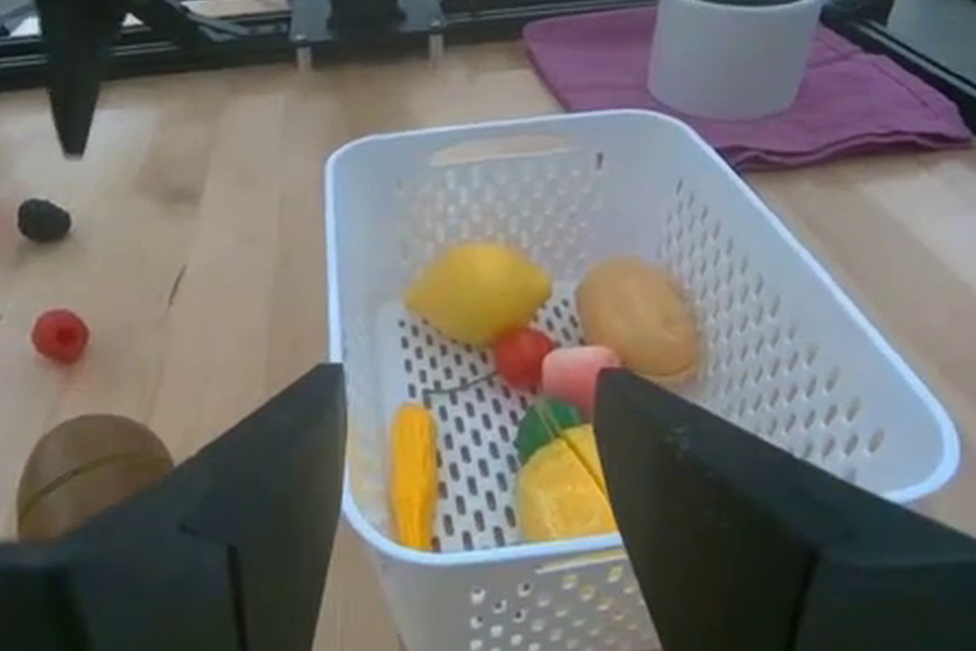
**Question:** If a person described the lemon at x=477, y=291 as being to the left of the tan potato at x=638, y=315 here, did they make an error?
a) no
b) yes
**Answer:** a

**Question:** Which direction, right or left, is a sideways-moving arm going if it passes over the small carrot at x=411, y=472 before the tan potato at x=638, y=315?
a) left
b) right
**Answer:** b

